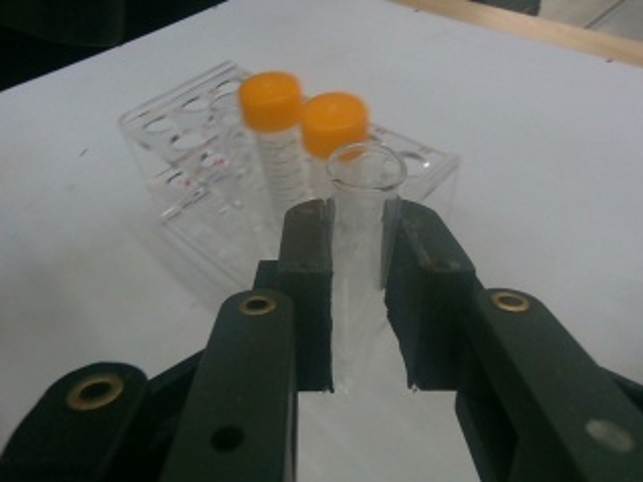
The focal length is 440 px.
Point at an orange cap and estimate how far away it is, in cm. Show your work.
Pixel: (269, 93)
Opposite edges: (240, 102), (301, 102)
Apparent size = 301 - 240 = 61 px
True size ~ 1.9 cm
Depth = focal length * true size / apparent size = 440 * 1.9 / 61 = 13.7 cm
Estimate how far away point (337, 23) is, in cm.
46.2
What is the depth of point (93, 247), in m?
0.269
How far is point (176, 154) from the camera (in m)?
0.209
